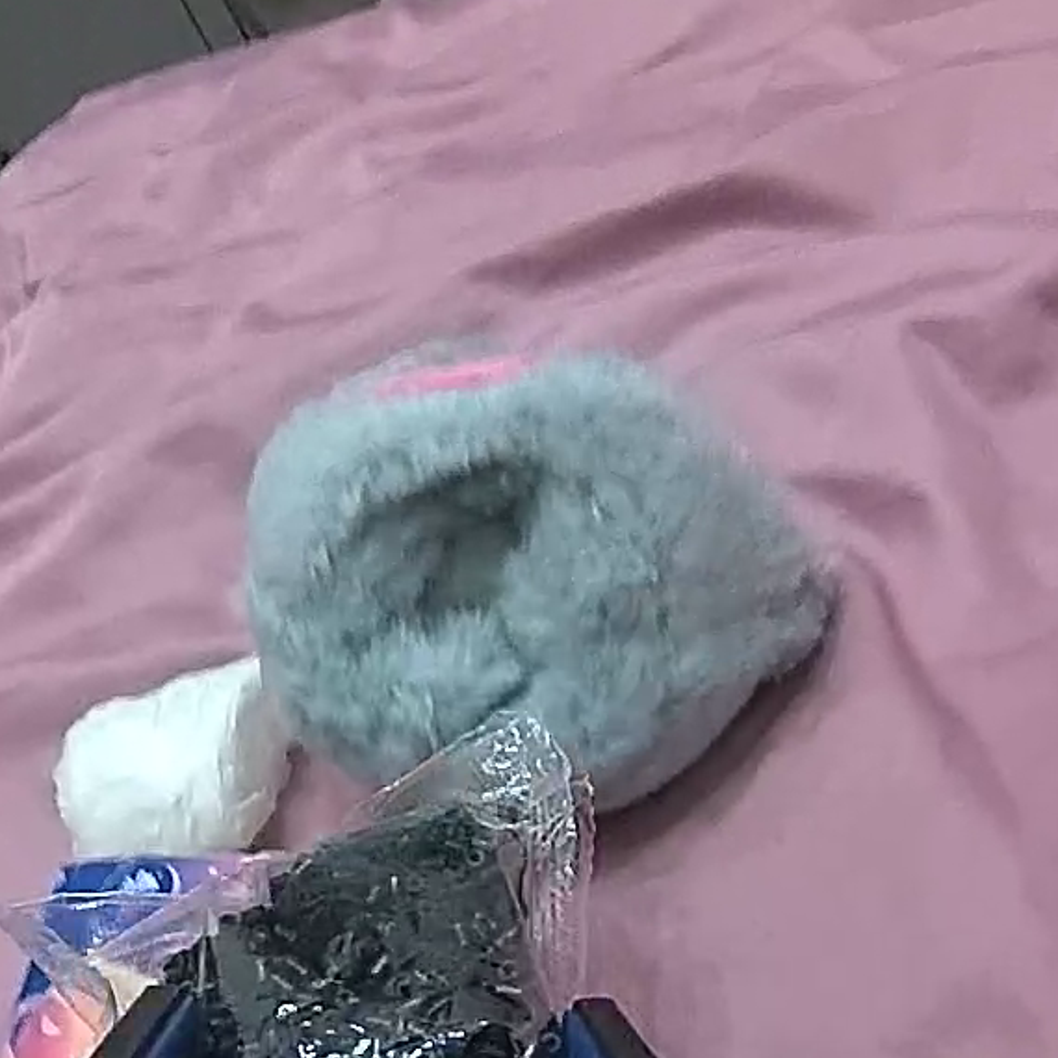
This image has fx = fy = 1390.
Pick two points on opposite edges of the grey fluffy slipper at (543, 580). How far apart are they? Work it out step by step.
True span ≈ 10.3 cm
Opposite edges: (245, 570), (840, 590)
Span in the image = sqrt((840 - 245)^2 + (590 - 570)^2) = 595 px
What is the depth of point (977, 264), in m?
0.266
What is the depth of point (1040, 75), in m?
0.324
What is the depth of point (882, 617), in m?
0.238
